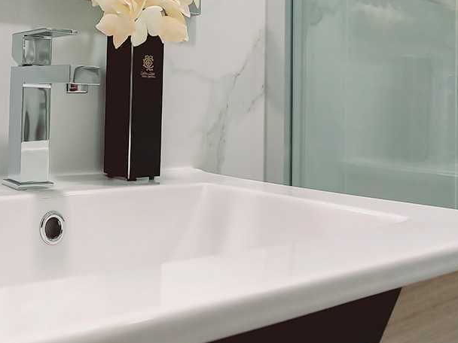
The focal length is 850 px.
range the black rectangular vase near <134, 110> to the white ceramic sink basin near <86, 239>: 157 millimetres
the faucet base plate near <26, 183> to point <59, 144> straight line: 123 millimetres
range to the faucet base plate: 803 millimetres
